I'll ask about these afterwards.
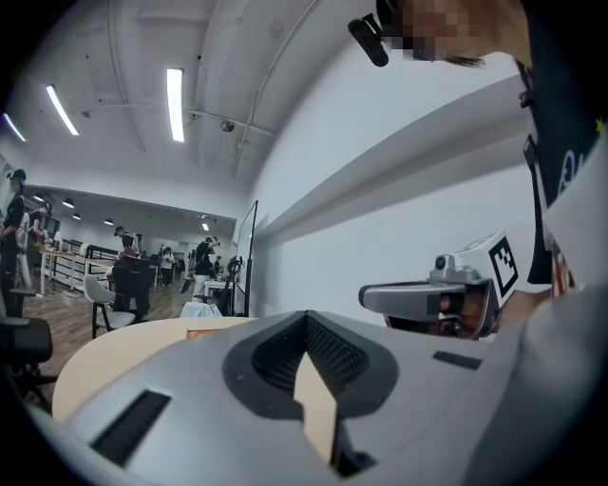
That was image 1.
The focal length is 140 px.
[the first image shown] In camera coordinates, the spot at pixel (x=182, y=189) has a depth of 8.1 feet.
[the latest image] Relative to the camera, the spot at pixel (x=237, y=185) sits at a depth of 10.2 feet.
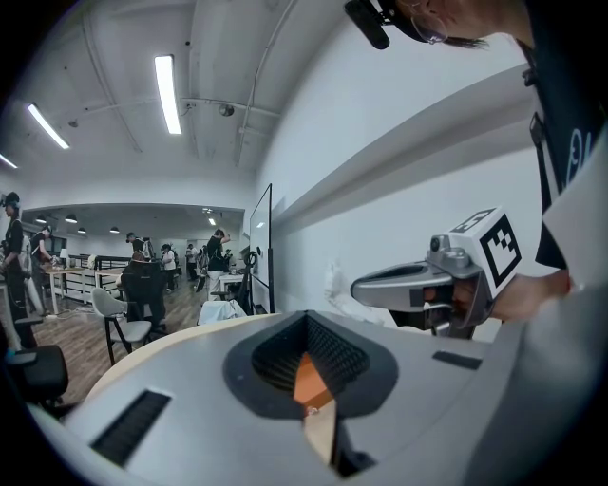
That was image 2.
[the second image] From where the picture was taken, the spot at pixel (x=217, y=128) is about 6.1 feet away.
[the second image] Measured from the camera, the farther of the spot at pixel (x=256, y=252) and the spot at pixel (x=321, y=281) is the spot at pixel (x=256, y=252).
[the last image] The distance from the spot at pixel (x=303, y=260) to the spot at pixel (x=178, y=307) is 10.5 feet.
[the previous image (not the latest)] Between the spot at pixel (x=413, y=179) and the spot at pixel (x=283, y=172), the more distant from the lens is the spot at pixel (x=283, y=172).
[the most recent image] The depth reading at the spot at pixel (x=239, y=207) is 9.4 feet.
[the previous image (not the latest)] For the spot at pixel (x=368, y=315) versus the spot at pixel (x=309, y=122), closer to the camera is the spot at pixel (x=368, y=315).
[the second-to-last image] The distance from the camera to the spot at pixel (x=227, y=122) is 4.9 feet.
